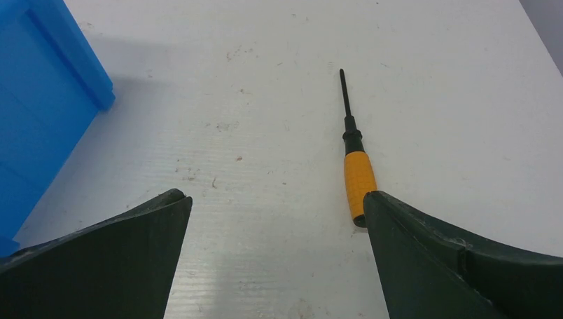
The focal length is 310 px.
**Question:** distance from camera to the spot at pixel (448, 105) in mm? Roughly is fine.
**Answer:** approx. 280 millimeters

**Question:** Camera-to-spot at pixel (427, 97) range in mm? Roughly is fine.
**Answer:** approx. 284 millimeters

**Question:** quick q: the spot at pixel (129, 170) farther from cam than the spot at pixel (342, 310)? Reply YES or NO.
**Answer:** YES

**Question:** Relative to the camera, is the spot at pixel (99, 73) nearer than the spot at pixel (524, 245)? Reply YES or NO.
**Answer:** NO

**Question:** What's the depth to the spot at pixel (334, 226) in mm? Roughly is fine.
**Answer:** approx. 219 millimeters

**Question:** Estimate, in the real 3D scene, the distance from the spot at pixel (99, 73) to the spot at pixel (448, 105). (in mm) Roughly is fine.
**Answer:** approx. 308 millimeters

